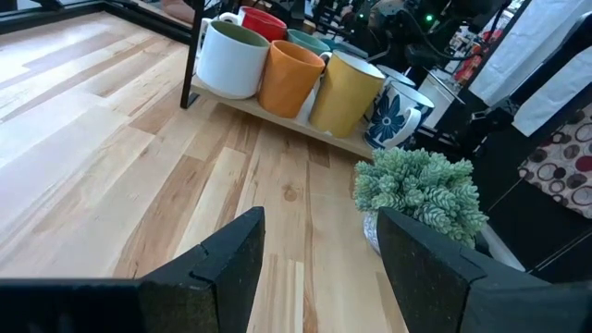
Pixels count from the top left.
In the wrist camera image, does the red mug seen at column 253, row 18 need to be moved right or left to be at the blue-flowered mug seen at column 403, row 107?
Right.
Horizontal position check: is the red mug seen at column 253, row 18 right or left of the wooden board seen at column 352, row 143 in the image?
Left.
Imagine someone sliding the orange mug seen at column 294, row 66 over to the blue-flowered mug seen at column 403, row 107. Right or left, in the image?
Right.
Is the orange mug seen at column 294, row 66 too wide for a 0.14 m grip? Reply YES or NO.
NO.
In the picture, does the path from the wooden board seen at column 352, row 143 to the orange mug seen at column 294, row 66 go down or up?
Up.
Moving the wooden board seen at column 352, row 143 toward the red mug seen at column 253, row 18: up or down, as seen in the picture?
Up.
